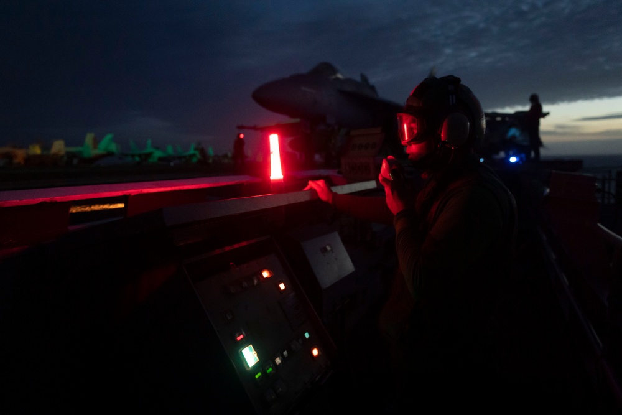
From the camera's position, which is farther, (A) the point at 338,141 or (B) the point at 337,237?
(A) the point at 338,141

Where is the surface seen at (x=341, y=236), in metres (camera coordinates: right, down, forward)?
(0.40, 0.39, 4.12)

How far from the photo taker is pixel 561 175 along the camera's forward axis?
509 centimetres

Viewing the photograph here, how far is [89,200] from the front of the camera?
2770mm

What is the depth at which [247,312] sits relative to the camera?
1.82m

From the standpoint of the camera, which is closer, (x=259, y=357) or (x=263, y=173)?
(x=259, y=357)

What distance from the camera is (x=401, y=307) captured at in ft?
5.83

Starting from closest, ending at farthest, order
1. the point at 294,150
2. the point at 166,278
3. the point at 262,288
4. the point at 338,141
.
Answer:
the point at 166,278 < the point at 262,288 < the point at 338,141 < the point at 294,150

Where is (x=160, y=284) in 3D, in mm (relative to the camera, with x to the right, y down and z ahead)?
(-805, 412, 1658)

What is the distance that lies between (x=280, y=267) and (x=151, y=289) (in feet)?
2.73

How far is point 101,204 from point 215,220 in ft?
8.99

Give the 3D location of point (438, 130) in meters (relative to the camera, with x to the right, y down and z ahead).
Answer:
(0.69, -0.42, 1.69)

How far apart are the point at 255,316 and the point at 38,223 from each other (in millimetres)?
1281

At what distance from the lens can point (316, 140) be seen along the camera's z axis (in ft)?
51.7

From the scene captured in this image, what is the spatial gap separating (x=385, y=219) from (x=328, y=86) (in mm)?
14003

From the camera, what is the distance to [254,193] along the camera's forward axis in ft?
8.84

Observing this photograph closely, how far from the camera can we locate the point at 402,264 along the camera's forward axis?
1457 mm

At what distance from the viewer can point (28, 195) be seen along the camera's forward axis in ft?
5.32

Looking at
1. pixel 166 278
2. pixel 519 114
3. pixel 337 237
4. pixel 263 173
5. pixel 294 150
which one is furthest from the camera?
pixel 519 114

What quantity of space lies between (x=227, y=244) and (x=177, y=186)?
0.65 meters

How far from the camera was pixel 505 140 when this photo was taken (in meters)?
18.6

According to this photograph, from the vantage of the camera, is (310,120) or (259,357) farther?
(310,120)

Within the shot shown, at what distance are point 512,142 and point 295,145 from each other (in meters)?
11.9
